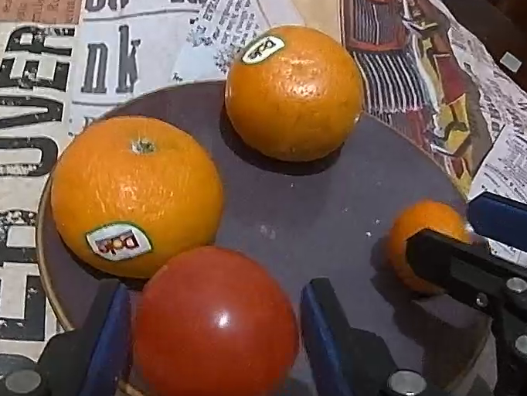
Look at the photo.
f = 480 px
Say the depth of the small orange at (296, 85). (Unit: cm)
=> 21 cm
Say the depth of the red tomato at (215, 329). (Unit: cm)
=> 11 cm
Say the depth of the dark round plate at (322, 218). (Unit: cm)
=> 22 cm
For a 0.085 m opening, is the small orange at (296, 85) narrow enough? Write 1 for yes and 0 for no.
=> 1
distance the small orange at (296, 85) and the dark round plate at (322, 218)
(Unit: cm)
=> 6 cm
